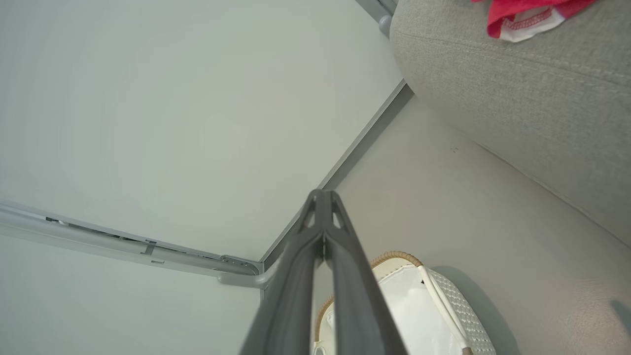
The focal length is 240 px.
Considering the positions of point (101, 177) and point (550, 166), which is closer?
point (550, 166)

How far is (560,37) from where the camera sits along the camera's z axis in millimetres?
151

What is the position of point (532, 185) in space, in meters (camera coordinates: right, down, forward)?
(0.374, 0.015, 0.410)

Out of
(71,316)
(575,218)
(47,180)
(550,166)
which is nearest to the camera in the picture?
(550,166)

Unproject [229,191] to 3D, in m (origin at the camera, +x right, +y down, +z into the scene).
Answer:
(-0.279, 0.049, 0.788)

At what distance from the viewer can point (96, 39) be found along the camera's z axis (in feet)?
1.591

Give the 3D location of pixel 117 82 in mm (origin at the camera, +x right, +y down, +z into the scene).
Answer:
(-458, -218, 542)

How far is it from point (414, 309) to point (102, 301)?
742 mm

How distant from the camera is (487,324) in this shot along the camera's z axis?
38.6 cm

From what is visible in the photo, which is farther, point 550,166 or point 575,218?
point 575,218

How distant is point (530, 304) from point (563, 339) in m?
0.055

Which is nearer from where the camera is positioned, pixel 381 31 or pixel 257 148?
pixel 381 31

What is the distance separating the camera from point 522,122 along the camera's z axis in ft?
0.661

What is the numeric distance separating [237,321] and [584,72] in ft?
2.999

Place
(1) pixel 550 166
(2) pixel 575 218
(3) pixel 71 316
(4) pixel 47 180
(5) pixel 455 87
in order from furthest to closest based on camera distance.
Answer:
(4) pixel 47 180, (3) pixel 71 316, (2) pixel 575 218, (5) pixel 455 87, (1) pixel 550 166

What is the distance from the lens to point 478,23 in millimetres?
211

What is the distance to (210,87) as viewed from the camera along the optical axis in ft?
1.966

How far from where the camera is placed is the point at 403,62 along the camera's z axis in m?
0.365

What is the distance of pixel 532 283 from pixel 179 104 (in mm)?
799

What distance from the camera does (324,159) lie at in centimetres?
79.1

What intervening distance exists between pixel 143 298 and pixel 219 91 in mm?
601

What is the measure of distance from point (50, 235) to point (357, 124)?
91.2 cm

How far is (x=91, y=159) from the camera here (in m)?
0.623
